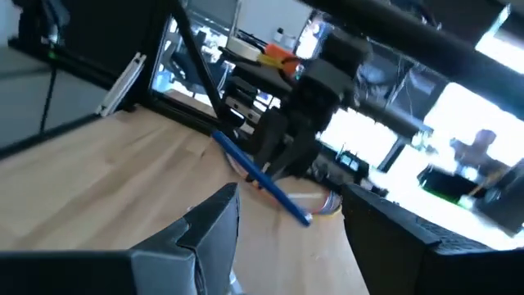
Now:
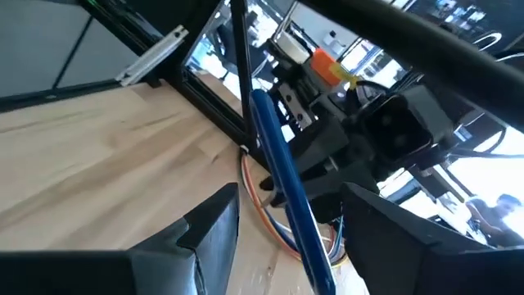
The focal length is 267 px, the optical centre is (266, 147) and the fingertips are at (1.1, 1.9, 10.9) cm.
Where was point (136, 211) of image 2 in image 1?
[148, 204]
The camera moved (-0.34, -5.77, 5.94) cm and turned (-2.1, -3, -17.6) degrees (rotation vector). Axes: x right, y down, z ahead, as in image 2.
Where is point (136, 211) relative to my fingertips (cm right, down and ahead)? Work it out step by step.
Same point in image 1: (148, 204)
Lens distortion: small
Without the rotation = (148, 204) rotated by (2.1, 3, 17.6) degrees = (155, 158)
Shift in y = 158 − 211 = -53 px
Pixels from centre = 158 − 147 = 11 px
Depth = (focal length × move down − pixels from centre × move ahead) ÷ shift = (267 × (-5.77) − 11 × 5.94) ÷ (-53) = (-1540.59 − 65.34) ÷ (-53) = -1605.93 ÷ (-53) = 30.3 cm
Right of the camera ≈ -15.0 cm
Down from the camera ≈ 7.3 cm
From the fingertips = (right, down, depth) − fingertips = (-15.0, 7.3, 30.3) − (1.1, 1.9, 10.9) = (-16.1, 5.4, 19.4) cm
Would closing now pinch that exact spot? no
